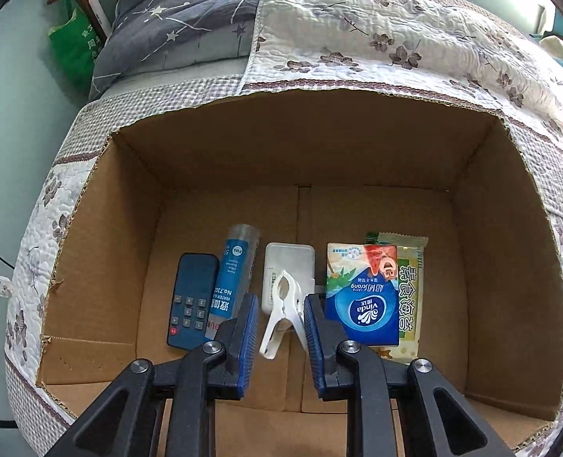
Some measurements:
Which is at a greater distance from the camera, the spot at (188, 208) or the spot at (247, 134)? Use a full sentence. Looking at the spot at (188, 208) and the spot at (247, 134), the one further back is the spot at (188, 208).
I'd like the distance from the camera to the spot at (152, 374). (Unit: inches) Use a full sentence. The spot at (152, 374) appears at a camera distance of 2.4 inches.
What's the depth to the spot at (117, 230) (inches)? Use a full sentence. The spot at (117, 230) appears at a camera distance of 7.0 inches.
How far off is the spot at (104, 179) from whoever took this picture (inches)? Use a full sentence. The distance between the lens and the spot at (104, 179) is 6.3 inches.
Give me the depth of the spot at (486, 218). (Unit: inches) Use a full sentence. The distance between the lens and the spot at (486, 218) is 5.8 inches.
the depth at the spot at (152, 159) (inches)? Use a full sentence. The spot at (152, 159) lies at roughly 7.9 inches from the camera.
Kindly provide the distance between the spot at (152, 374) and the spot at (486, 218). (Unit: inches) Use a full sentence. The distance from the spot at (152, 374) to the spot at (486, 218) is 9.3 inches.
